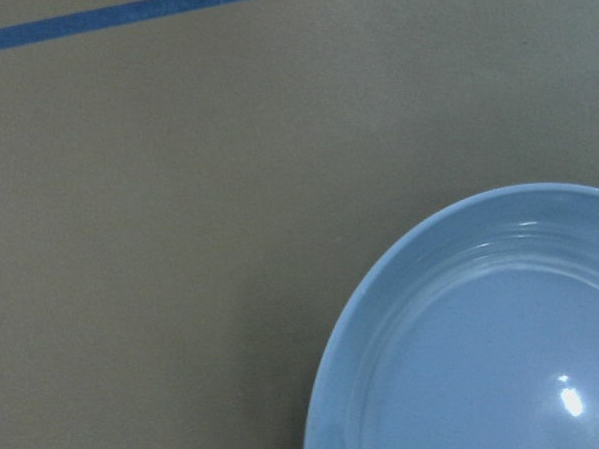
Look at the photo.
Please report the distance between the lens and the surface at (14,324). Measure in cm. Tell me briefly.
It's 16.5 centimetres away.

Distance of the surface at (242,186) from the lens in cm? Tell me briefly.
I'd estimate 18.8 centimetres.

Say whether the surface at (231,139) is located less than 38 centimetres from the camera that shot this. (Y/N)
Y

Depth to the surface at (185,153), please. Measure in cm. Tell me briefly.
That's 18.9 centimetres.

